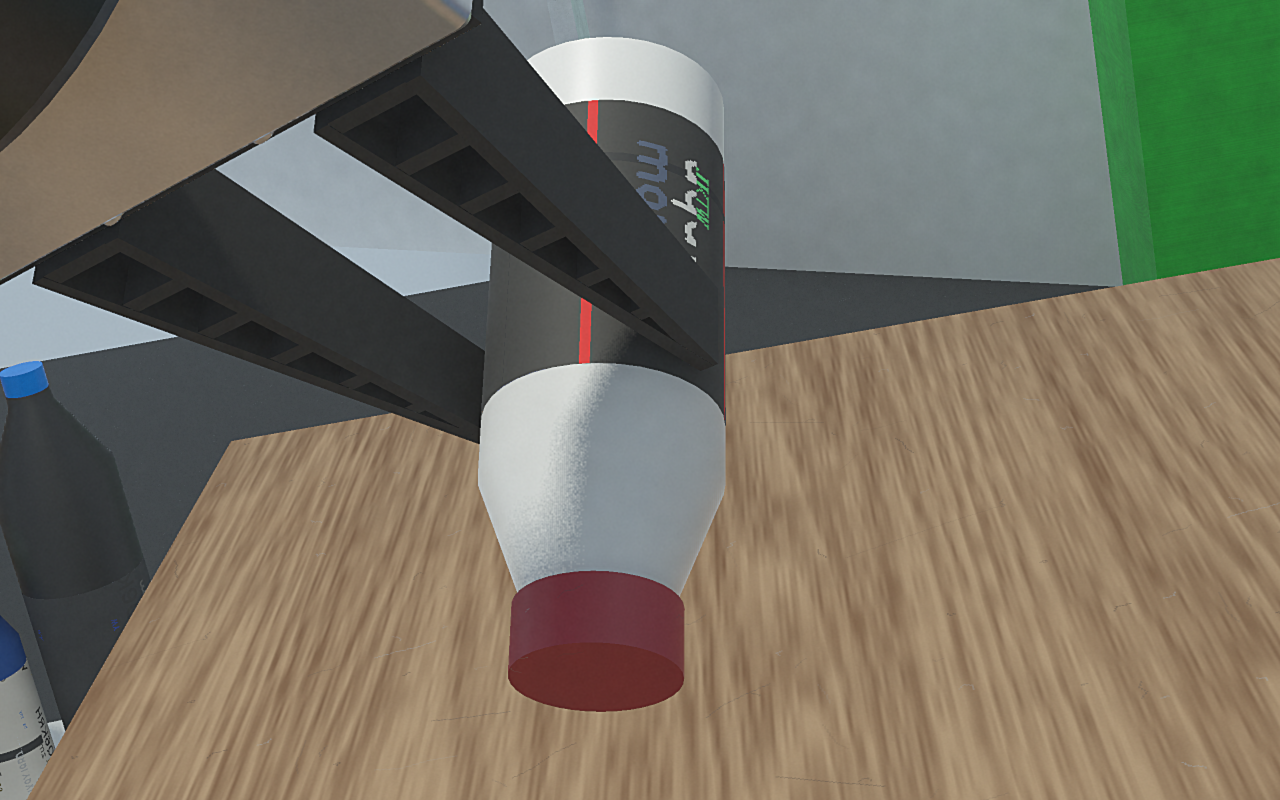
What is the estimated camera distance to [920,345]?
109.0cm

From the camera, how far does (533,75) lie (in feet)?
1.101

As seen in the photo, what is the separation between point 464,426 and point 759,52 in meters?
3.782

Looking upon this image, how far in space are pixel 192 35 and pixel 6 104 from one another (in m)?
0.028

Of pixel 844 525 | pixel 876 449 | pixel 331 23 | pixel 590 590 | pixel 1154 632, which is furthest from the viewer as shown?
pixel 876 449

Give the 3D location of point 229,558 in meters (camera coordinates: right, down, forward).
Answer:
(-0.190, 0.074, 0.995)

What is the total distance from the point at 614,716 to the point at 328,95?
0.500 meters

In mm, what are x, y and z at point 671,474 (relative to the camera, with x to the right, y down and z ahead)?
(5, 13, 366)

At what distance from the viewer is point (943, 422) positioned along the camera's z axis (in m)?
0.984

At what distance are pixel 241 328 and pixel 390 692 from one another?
47.4 centimetres

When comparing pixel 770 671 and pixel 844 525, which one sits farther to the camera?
pixel 844 525

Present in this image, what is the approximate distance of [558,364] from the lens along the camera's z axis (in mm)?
371

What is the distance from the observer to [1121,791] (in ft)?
2.176

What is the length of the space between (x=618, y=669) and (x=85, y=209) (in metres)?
0.115

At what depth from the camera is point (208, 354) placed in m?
4.497

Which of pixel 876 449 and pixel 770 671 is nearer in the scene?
pixel 770 671

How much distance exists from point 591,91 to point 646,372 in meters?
0.061

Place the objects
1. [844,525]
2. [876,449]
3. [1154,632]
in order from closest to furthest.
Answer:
[1154,632], [844,525], [876,449]

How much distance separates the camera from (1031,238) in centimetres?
386.2

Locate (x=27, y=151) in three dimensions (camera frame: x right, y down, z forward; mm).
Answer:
(-89, -36, 313)

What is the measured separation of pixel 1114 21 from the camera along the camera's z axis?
9.927ft

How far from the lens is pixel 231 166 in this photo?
533.4 cm
